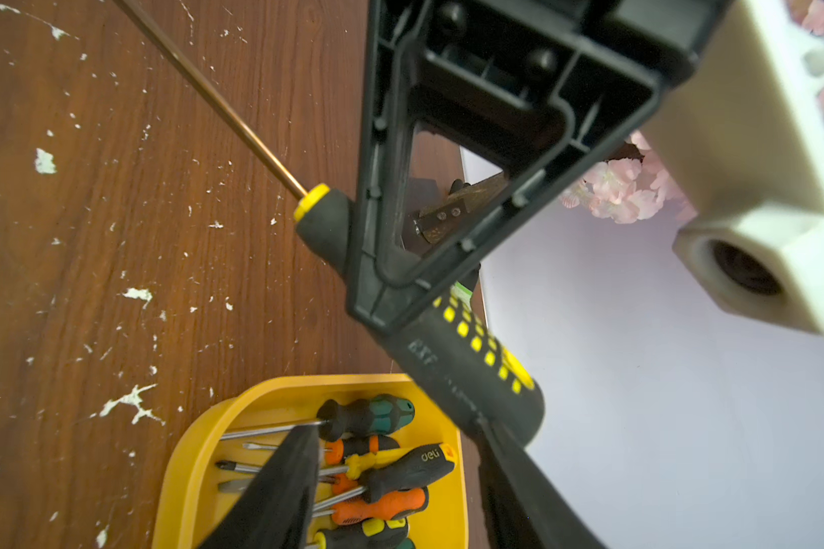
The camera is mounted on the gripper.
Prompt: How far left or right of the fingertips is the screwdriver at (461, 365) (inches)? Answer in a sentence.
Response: Seen from the wrist camera, the screwdriver at (461, 365) is offset from the fingertips by 0.8 inches right.

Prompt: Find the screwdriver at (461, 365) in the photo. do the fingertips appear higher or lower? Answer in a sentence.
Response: In the photo, the fingertips appear lower than the screwdriver at (461, 365).

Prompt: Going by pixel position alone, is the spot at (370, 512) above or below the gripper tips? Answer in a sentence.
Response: The spot at (370, 512) appears below the gripper tips in the photo.

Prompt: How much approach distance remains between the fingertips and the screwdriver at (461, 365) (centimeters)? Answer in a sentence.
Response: The fingertips would come level with the screwdriver at (461, 365) after a forward move of 1.0 centimeters.

